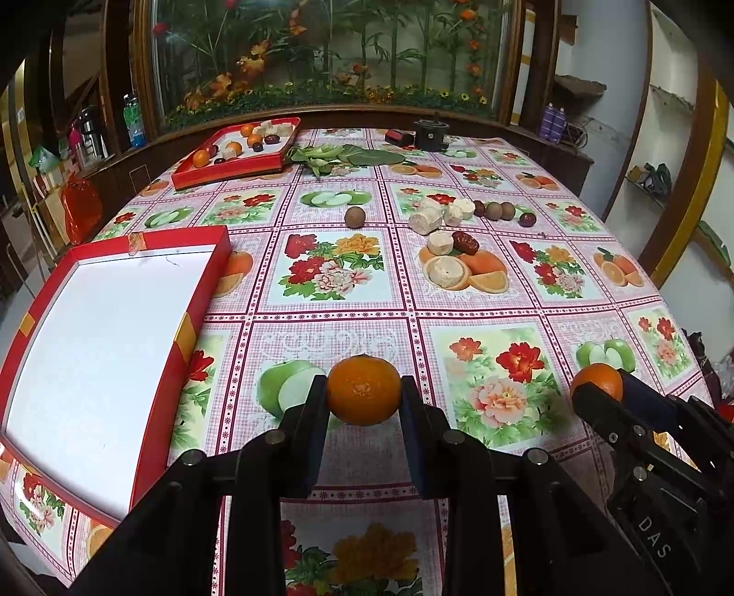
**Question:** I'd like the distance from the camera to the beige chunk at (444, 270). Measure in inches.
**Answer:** Depth: 8.9 inches.

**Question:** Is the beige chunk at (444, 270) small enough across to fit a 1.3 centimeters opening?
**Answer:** No

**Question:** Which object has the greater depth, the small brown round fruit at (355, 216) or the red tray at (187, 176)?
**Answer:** The red tray, it's more distant.

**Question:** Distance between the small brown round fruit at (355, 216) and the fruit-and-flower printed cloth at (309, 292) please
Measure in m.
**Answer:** That's roughly 0.101 meters.

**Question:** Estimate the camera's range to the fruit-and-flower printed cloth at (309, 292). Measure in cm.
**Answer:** Roughly 21.9 centimeters from the viewpoint.

